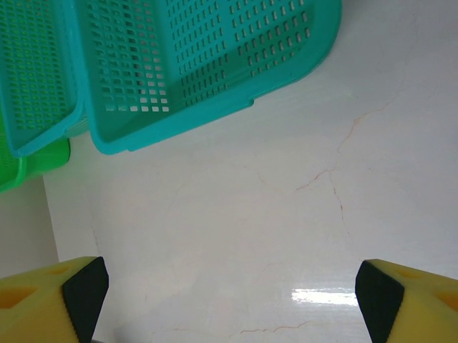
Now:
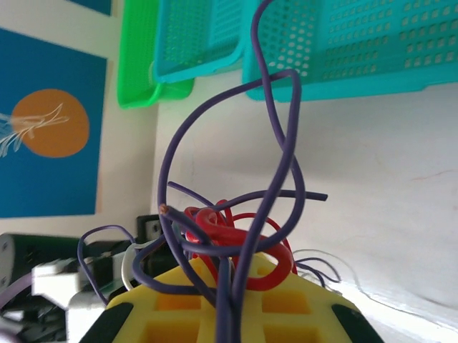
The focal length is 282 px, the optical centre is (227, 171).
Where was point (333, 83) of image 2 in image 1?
[172, 118]
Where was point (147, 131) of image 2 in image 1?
[38, 210]
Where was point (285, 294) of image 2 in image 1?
on the gripper
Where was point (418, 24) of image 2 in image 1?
[249, 37]
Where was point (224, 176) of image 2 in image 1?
[128, 238]
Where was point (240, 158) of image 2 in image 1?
[137, 213]
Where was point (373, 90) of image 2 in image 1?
[209, 115]
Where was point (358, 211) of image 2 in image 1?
[261, 238]
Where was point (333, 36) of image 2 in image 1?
[182, 64]
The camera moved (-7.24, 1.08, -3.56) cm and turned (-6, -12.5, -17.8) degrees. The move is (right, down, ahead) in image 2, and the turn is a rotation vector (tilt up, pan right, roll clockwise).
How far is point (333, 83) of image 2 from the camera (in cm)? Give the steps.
Same point in image 1: (172, 118)
Lens distortion: small
Corrected for the turn = (172, 118) rotated by (6, 12.5, 17.8) degrees = (256, 83)
Shift in x = 256 − 333 = -77 px
Pixels from centre = 256 − 227 = 29 px
Depth = (focal length × move right − pixels from centre × move ahead) ÷ shift = (282 × (-7.24) − 29 × (-3.56)) ÷ (-77) = (-2041.68 − (-103.24)) ÷ (-77) = -1938.44 ÷ (-77) = 25.2 cm
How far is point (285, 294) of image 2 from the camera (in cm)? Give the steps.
Same point in image 1: it moves with the camera, so can't triangulate
Depth ≈ 7.2 cm
